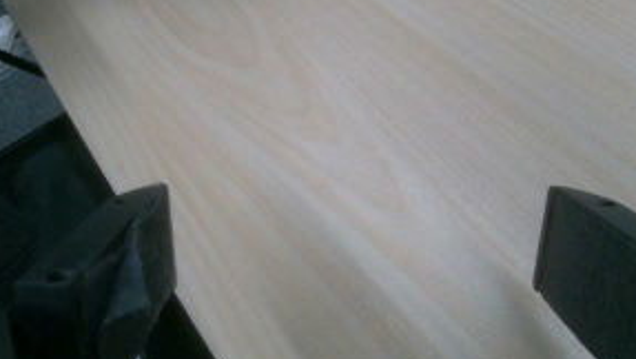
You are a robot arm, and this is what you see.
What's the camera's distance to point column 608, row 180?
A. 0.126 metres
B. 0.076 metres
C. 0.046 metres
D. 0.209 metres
A
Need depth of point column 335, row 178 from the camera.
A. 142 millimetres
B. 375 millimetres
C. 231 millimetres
A
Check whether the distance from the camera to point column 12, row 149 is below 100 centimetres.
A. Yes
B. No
A
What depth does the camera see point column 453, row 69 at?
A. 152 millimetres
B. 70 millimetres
A
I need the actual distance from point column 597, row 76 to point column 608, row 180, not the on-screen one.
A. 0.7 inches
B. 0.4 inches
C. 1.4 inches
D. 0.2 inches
C
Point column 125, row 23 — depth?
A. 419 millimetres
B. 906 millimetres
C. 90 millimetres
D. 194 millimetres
D
